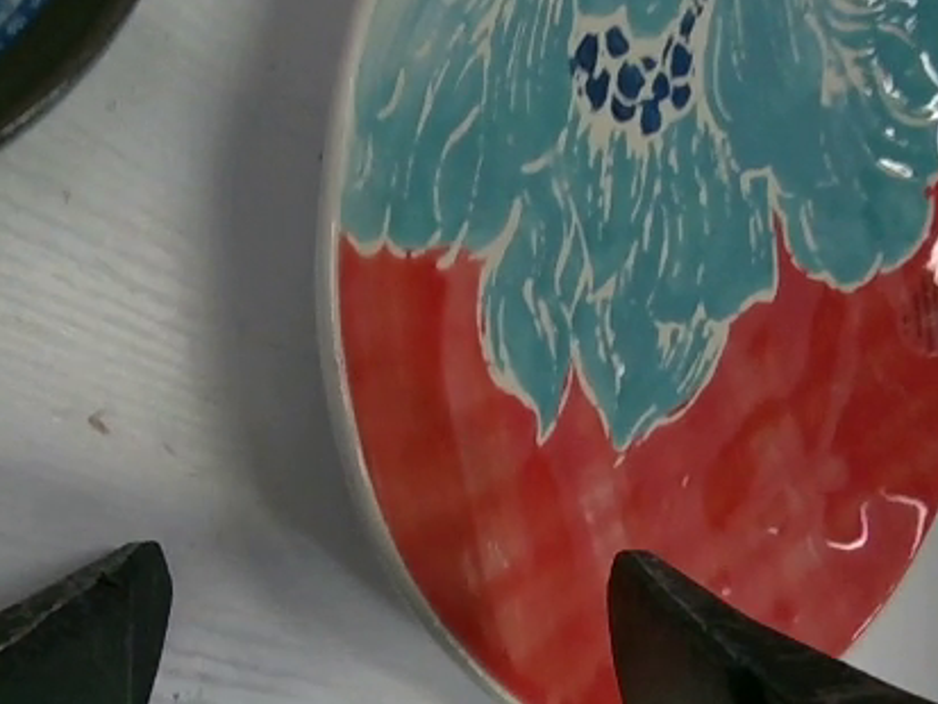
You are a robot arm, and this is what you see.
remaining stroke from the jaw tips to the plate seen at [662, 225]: 3.3 inches
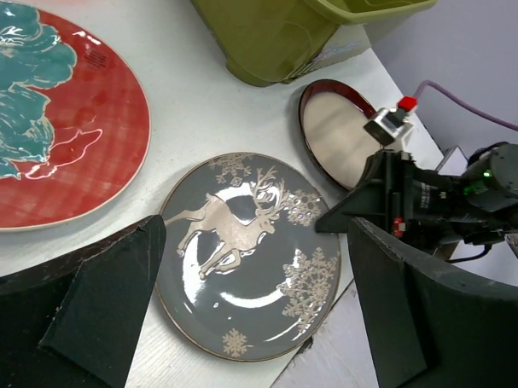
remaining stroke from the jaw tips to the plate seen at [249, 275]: 3.0 inches
